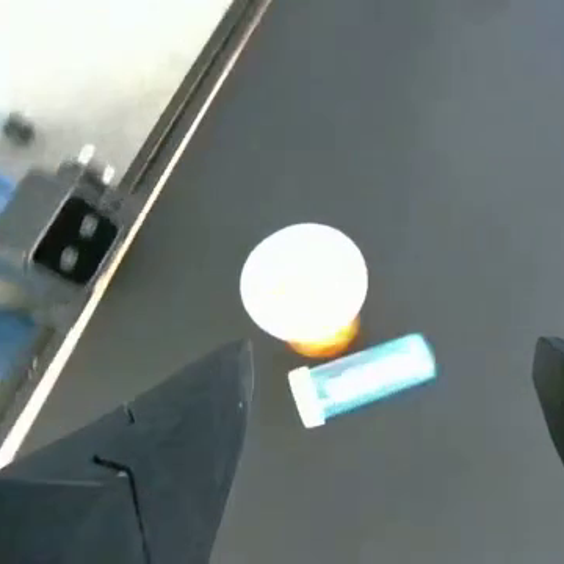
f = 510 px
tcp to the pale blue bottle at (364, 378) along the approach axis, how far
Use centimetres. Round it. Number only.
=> 11
